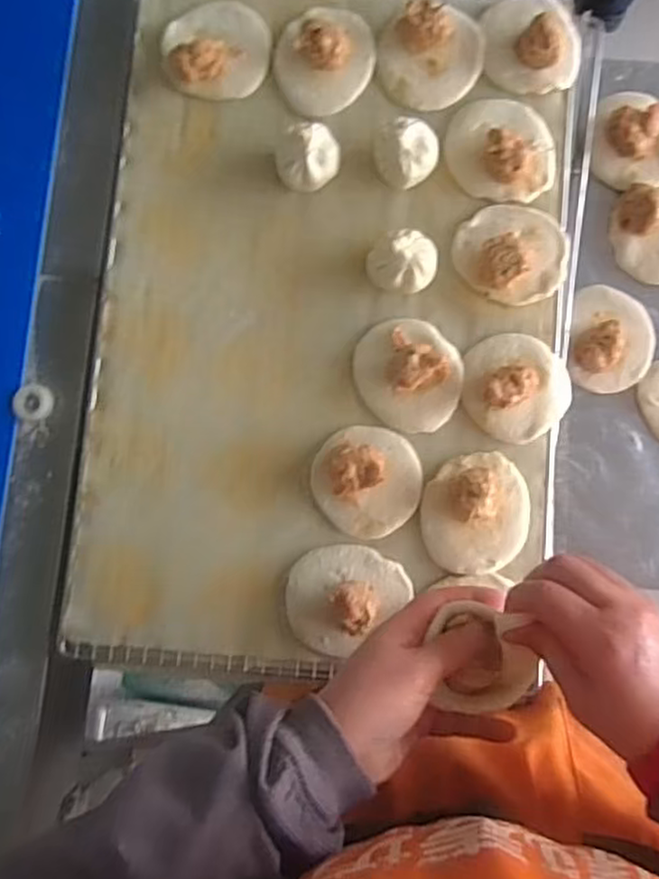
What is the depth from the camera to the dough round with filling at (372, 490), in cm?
57.1
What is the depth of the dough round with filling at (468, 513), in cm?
56.3
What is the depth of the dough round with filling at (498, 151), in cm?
58.9
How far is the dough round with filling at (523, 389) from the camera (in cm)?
57.1
